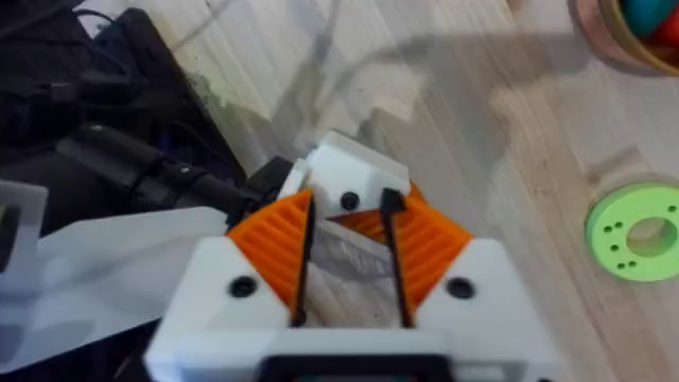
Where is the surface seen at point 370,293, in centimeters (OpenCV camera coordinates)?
(2.9, 11.8, 42.4)

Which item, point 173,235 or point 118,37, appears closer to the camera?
point 173,235

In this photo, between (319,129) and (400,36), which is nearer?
(400,36)

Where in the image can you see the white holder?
[350, 175]

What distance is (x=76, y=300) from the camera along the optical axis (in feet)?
0.534

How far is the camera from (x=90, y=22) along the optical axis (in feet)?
1.290

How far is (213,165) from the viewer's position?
1.333 ft

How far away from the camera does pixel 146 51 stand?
383 mm

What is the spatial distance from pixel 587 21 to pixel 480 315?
0.256 m

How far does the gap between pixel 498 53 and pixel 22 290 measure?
34.2 cm

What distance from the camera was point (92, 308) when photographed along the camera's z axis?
0.553ft

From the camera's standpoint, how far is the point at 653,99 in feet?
1.021

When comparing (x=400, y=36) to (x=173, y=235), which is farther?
(x=400, y=36)

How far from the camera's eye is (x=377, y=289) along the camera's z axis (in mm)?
421

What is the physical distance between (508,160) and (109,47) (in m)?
0.404

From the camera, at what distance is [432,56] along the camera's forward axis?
337 millimetres

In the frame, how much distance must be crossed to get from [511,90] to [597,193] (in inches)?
4.74

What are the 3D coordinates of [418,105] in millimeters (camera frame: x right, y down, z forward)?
(67, -72, 351)
